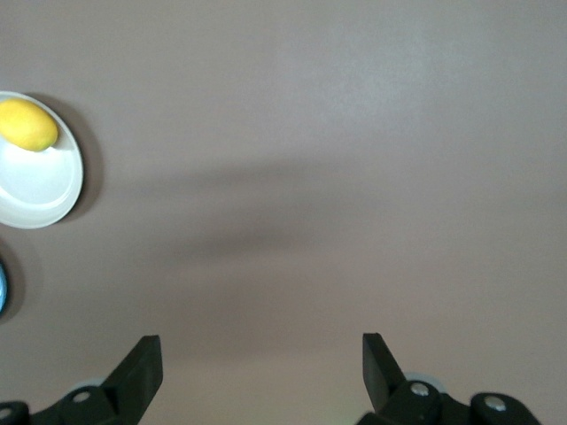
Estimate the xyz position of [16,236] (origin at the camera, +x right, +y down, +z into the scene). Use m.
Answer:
(-0.435, 0.037, 0.549)

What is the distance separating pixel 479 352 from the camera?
54.3cm

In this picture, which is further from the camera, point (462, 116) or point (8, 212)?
point (8, 212)

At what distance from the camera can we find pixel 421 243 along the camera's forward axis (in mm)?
507

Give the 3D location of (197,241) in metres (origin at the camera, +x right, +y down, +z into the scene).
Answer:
(-0.137, 0.042, 0.529)

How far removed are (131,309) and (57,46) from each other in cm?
40.7

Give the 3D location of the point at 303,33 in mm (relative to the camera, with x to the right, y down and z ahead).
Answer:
(23, -236, 445)

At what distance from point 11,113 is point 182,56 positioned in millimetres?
239

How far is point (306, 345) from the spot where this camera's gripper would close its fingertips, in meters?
0.426

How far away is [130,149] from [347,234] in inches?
13.50

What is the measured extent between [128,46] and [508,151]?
539mm

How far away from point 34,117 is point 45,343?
0.391 metres

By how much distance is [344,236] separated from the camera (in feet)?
1.679

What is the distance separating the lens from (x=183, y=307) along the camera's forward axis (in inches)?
21.93

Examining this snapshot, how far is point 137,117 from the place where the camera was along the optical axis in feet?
1.600

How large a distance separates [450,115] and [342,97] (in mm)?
147

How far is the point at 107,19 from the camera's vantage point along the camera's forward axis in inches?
18.00

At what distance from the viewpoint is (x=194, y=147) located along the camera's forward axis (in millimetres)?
493

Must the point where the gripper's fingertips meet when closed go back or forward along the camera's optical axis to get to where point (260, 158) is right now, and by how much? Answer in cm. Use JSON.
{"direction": "forward", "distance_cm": 33.1}

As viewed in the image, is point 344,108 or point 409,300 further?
point 409,300

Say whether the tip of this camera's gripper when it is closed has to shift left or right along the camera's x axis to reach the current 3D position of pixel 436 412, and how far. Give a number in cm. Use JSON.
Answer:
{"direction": "right", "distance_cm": 5.3}

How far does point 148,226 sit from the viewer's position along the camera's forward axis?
1.732ft

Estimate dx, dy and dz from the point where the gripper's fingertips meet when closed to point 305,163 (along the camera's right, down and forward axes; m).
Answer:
(0.038, -0.132, 0.325)

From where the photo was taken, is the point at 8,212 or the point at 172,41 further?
the point at 8,212

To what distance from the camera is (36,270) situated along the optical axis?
56.1 cm
